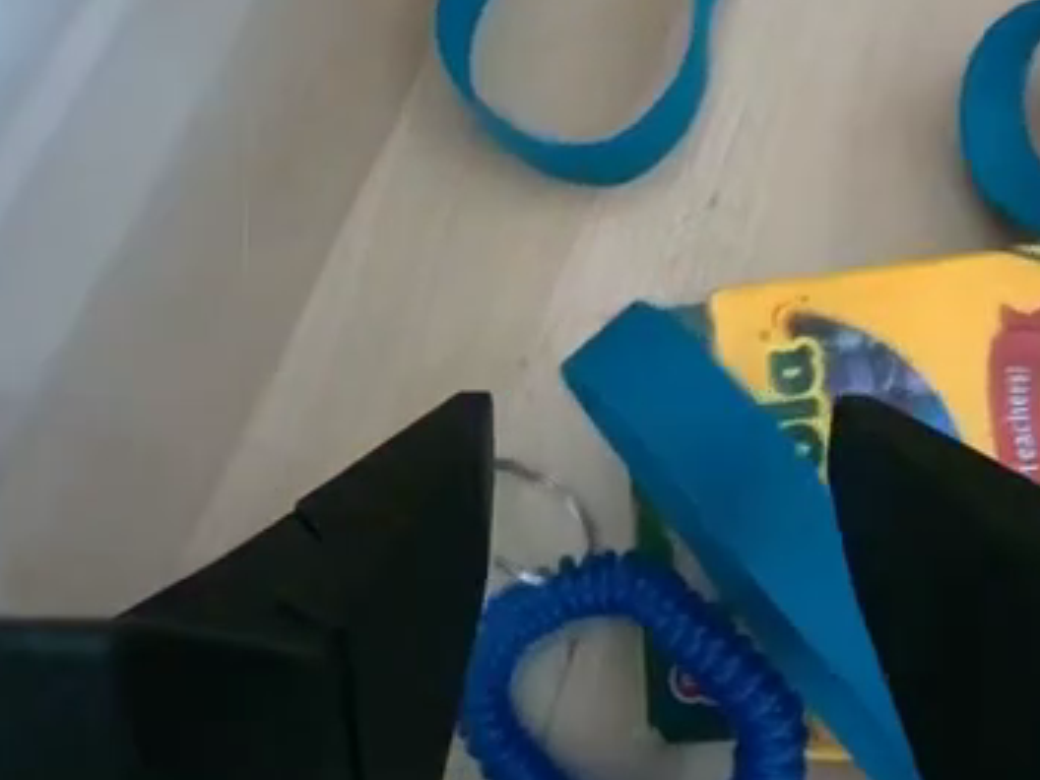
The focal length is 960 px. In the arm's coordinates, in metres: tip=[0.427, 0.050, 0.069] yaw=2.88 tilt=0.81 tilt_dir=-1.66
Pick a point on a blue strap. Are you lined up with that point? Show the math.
Blue strap: at (722, 483)
Where the gripper would land if lowered vertically: (674, 489)
Error right in the picture ≈ 0.007 m
Error up in the picture ≈ 0.001 m
Picture right, in the arm's axes = (cos(yaw), sin(yaw)) = (cos(2.88), sin(2.88)) = (-0.966, 0.259)
Picture up, in the arm's axes = (-sin(yaw), cos(yaw)) = (-0.259, -0.966)
Move = error right × picture right + error up × picture up = 0.007 × (-0.966, 0.259) + 0.001 × (-0.259, -0.966) = (-0.007, 0.001) m
New position = tip + move = (0.427, 0.050) + (-0.007, 0.001) = (0.420, 0.051) m
Distance to move = √((-0.007)² + 0.001²) = 0.007 m
Lined up (within 0.02 m)? 0.007 < 0.02, so yes
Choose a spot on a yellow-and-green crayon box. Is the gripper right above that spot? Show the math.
Yellow-and-green crayon box: at (1032, 438)
Where the gripper would land if lowered vertically: (674, 489)
Error right in the picture ≈ 0.051 m
Error up in the picture ≈ 0.007 m
Picture right, in the arm's axes = (cos(yaw), sin(yaw)) = (cos(2.88), sin(2.88)) = (-0.966, 0.259)
Picture up, in the arm's axes = (-sin(yaw), cos(yaw)) = (-0.259, -0.966)
Move = error right × picture right + error up × picture up = 0.051 × (-0.966, 0.259) + 0.007 × (-0.259, -0.966) = (-0.051, 0.006) m
New position = tip + move = (0.427, 0.050) + (-0.051, 0.006) = (0.376, 0.056) m
Distance to move = √((-0.051)² + 0.006²) = 0.051 m
Lined up (within 0.02 m)? 0.051 ≥ 0.02, so no
